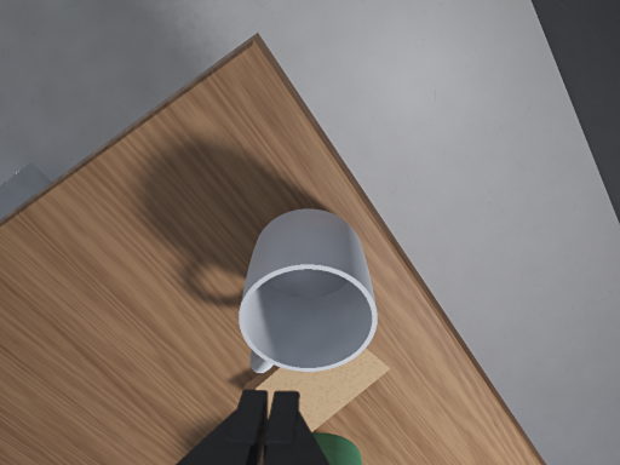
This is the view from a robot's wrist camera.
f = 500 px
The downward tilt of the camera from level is 60°.
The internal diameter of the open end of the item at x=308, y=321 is 75 millimeters.
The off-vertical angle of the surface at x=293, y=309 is 4°.
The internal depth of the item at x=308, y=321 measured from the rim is 67 millimeters.
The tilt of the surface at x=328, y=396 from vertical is 81°.
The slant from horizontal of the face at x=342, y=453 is 86°.
